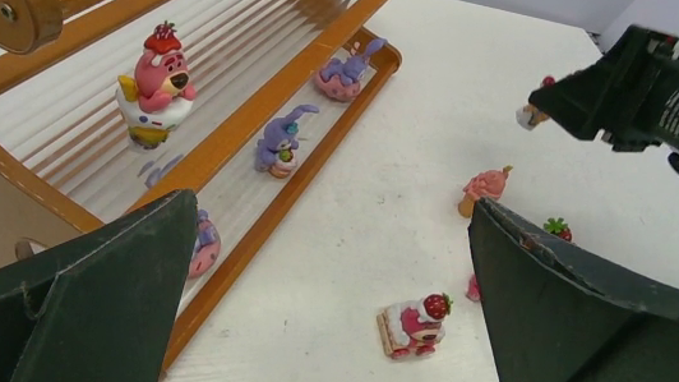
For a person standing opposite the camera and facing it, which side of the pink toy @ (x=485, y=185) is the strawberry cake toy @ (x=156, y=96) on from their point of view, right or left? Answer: right
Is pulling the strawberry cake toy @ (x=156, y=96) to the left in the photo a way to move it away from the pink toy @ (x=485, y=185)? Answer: yes
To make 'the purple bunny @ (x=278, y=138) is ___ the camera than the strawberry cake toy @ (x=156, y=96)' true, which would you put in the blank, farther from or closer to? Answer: farther from
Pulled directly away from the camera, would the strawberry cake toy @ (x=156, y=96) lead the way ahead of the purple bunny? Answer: no
